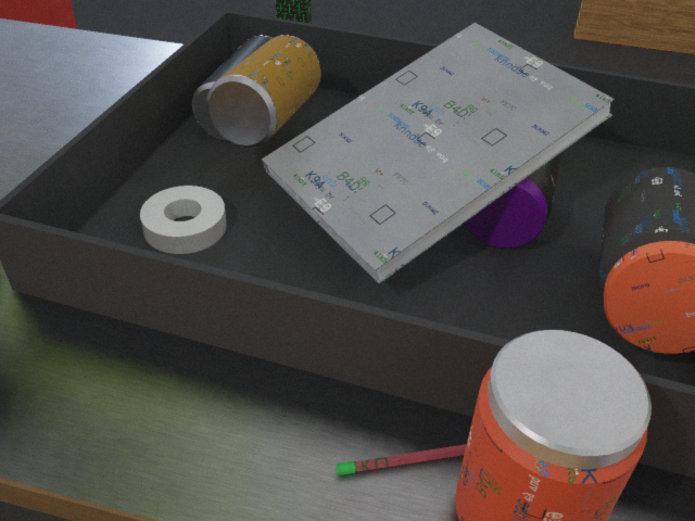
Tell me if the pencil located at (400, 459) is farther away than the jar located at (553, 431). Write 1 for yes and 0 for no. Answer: 1
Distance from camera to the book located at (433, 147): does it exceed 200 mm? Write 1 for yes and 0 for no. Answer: 1
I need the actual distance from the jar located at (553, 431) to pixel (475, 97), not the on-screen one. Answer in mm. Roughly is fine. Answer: Approx. 349 mm.
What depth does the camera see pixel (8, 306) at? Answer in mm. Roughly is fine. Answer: Approx. 547 mm.
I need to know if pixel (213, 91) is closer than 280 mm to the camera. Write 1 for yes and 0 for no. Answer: 0
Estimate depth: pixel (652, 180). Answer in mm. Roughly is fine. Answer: Approx. 537 mm.
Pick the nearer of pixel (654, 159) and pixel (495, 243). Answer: Pixel (495, 243).
